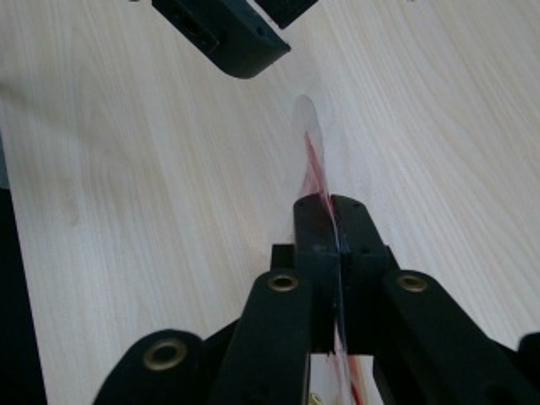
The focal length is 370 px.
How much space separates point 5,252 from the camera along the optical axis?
33.2cm

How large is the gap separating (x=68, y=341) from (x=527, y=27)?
49.1 centimetres

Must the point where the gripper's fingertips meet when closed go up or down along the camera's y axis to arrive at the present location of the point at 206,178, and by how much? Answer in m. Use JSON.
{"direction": "up", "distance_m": 0.026}

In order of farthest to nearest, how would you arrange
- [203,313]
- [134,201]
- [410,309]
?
[134,201], [203,313], [410,309]

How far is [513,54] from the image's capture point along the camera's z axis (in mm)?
344

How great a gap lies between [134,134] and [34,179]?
0.256 ft

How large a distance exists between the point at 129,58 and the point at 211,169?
0.123m

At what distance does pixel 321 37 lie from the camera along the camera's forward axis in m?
0.336

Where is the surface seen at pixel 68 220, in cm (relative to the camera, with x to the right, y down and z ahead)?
(-14.6, 1.3, 27.5)

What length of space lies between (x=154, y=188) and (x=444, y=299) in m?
0.253

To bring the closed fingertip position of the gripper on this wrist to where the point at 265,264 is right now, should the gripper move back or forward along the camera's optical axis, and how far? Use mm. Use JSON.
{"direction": "forward", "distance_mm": 161}

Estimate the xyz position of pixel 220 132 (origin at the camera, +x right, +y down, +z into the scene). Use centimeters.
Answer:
(-4.0, -5.7, 30.3)

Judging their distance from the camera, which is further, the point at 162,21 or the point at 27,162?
the point at 162,21

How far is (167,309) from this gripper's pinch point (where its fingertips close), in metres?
0.186

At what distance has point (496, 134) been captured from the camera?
12.49 inches

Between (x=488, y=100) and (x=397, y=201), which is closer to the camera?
(x=397, y=201)

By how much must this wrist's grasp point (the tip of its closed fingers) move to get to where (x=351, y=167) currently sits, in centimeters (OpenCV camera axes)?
(5.1, -3.5, 18.9)

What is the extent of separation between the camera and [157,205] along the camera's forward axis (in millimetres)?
282

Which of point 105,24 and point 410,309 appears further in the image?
point 105,24

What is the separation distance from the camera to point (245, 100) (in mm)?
312

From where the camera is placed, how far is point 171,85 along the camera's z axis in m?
0.312

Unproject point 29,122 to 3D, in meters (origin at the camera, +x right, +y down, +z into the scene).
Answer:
(-0.185, -0.062, 0.295)

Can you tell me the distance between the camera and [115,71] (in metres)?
0.313

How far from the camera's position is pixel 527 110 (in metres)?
0.326

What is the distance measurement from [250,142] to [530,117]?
26.2 cm

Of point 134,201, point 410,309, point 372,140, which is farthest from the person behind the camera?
point 372,140

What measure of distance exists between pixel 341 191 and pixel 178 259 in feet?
0.446
